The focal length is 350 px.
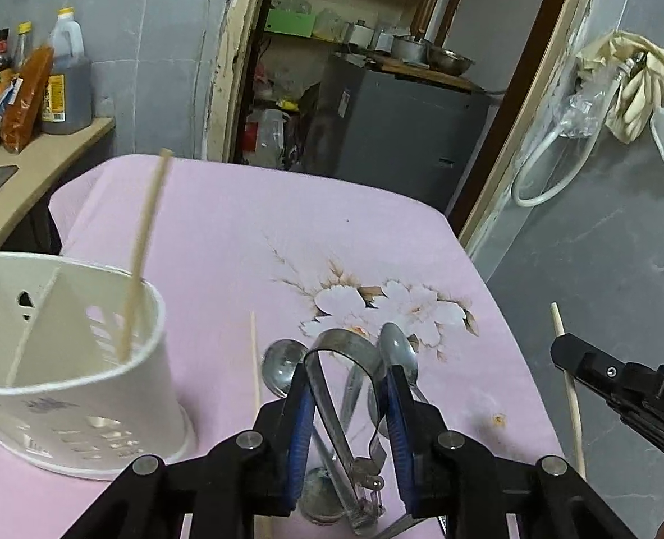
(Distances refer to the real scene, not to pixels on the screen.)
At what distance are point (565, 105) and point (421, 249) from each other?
52.4 centimetres

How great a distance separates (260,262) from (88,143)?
17.68 inches

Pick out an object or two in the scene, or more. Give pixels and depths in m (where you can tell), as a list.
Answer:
- grey cabinet [394,127]: 1.046 m
- pink table [220,245]: 0.345 m
- wooden counter [23,184]
- white utensil holder [40,368]
- wooden chopstick [256,379]: 0.246 m

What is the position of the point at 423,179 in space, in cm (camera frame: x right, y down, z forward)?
(33.2, -33.2, 121.1)

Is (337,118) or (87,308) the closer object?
(87,308)

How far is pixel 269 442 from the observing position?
0.078 m

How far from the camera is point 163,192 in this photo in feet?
1.158

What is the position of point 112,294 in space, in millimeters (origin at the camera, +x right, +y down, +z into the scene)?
(-102, 10, 137)

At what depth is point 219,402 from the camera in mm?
225

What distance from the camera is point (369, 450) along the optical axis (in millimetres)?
125

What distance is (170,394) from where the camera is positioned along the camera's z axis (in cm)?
14.7

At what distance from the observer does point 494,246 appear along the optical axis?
93.3 cm

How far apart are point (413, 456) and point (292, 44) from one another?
1999 mm

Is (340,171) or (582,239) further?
(340,171)

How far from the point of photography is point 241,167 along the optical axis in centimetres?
42.0

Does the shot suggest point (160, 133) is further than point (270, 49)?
No

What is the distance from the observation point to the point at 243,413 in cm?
22.4

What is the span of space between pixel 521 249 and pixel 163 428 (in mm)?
974
